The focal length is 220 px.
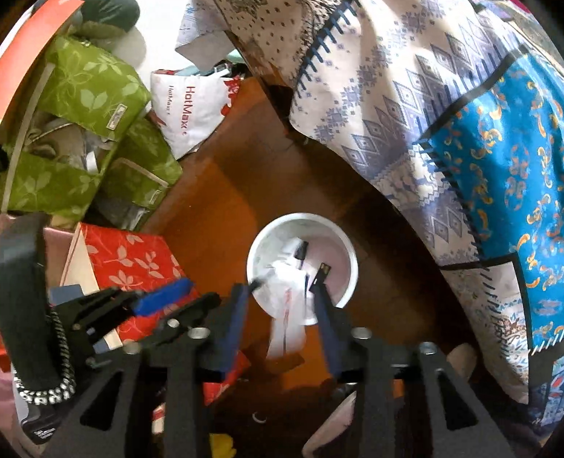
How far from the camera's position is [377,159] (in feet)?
0.60

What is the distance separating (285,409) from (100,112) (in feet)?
2.85

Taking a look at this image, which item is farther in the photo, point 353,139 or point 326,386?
point 326,386

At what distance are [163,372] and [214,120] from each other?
2.495 ft

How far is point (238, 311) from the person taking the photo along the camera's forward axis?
0.09 metres

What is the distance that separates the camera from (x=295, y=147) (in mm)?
598

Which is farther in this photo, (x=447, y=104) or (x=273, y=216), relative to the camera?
(x=273, y=216)

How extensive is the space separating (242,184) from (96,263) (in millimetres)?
445

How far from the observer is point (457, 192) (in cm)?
13.6

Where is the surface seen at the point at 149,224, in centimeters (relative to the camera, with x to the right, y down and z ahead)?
(-48.8, -1.8, 73.0)

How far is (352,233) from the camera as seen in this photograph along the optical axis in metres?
0.52

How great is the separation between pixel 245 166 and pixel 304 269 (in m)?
0.34

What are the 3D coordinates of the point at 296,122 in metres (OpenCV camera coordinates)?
(0.014, -0.100, 0.194)

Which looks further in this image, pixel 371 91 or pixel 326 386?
pixel 326 386

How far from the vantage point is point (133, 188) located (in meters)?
0.59

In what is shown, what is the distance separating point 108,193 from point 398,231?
32.18 inches

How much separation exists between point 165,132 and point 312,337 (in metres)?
0.76

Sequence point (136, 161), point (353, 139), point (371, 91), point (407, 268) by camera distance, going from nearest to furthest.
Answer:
point (371, 91) → point (353, 139) → point (407, 268) → point (136, 161)

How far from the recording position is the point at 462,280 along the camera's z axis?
0.528 ft

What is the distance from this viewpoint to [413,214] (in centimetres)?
18.9

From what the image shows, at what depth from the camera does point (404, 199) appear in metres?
0.19

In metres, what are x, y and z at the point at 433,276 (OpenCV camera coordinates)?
(0.365, 0.110, 0.444)

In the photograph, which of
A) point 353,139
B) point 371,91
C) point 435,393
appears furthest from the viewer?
point 353,139
